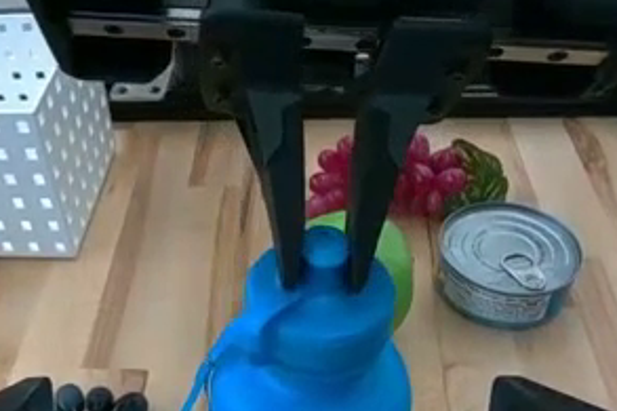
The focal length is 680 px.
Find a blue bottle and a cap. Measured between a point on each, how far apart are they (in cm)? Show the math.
Blue bottle: at (304, 378), depth ≈ 21.5 cm
Cap: at (319, 321), depth ≈ 20.1 cm
Gap across the image ≈ 1.9 cm
Depth gap = 21.5 - 20.1 = 1.4 cm
Straight-line distance = √(gap across the image² + depth gap²) = √(1.9² + 1.4²) = 2.4 cm
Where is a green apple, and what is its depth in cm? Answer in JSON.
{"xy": [399, 247], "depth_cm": 38.3}
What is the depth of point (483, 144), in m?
0.561
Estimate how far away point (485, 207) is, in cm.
45.7
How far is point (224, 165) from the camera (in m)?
0.567
